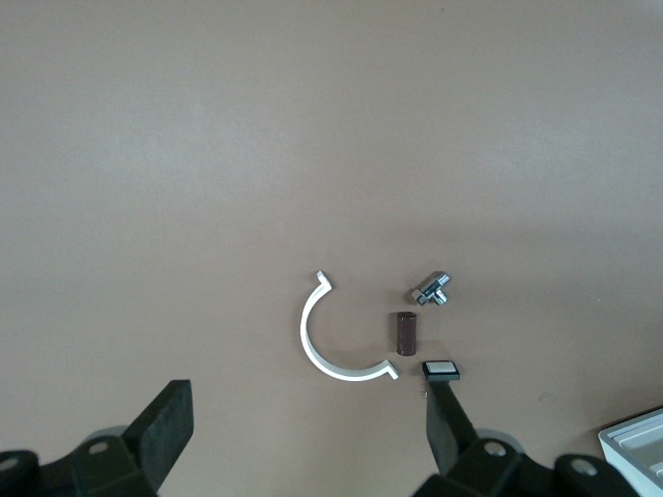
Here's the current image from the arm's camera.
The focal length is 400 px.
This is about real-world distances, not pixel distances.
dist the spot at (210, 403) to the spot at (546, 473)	0.616 metres.
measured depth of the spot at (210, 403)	0.636 metres.
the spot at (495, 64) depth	0.557 metres.
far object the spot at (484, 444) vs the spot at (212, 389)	The spot at (212, 389).
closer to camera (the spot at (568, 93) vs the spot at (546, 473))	The spot at (546, 473).
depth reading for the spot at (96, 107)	0.559 metres.
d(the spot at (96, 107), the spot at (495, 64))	0.562 metres.
